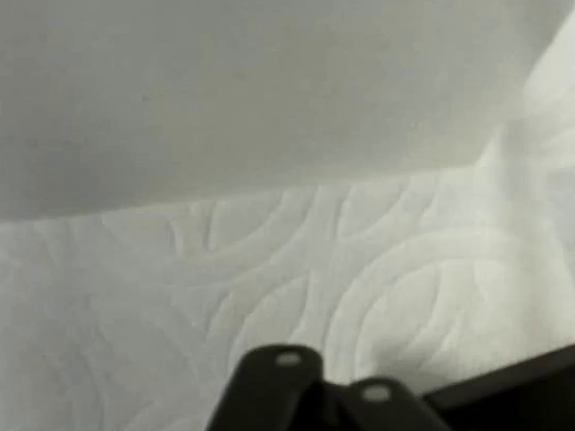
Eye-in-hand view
What's the as-the-crow-flies distance from point (373,413) to point (391,97) in cm? 6.8cm
What's the camera depth reading for point (373,413) in cm? 11.1cm
what's the real distance point (143,156) to point (560,29)
Answer in cm. 8.8cm
is point (560,29) more distant from the lens than point (143,156)
Reply YES or NO. NO
